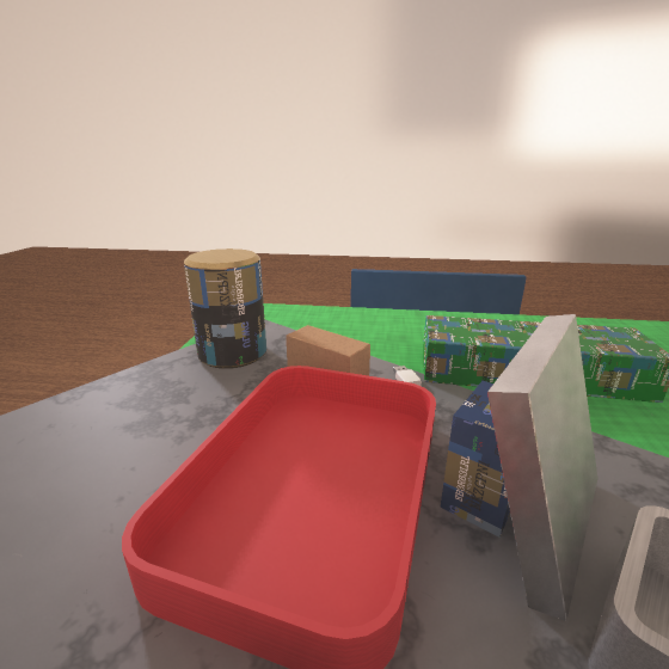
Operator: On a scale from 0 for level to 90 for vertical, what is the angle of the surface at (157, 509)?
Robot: 89 degrees
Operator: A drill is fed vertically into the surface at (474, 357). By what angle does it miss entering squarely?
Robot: 90 degrees
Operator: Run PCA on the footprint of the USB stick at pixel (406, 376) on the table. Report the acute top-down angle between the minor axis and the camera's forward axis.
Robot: 74 degrees
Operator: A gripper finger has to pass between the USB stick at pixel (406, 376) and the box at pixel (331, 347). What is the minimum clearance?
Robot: 26 millimeters
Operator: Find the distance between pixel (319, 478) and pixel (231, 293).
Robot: 197 millimeters
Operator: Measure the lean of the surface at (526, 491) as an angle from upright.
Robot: 0 degrees
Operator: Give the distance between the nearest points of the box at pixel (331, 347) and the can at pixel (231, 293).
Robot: 37 millimeters
